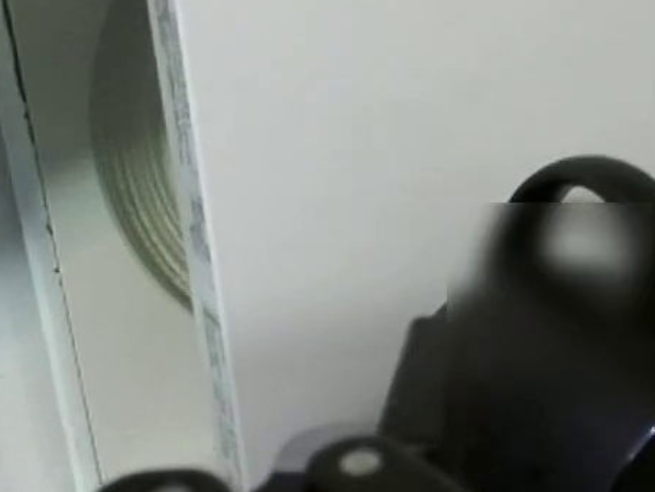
is the mug near (553,404) more distant from the lens than point (414,80)
[A] Yes
[B] No
Answer: B
Is point (190,107) or is point (61,164) the farther one from the camera?
[A] point (61,164)
[B] point (190,107)
Answer: A
Is point (110,295) nearer to the point the photo was taken from than point (249,84)?
[A] Yes
[B] No
Answer: B
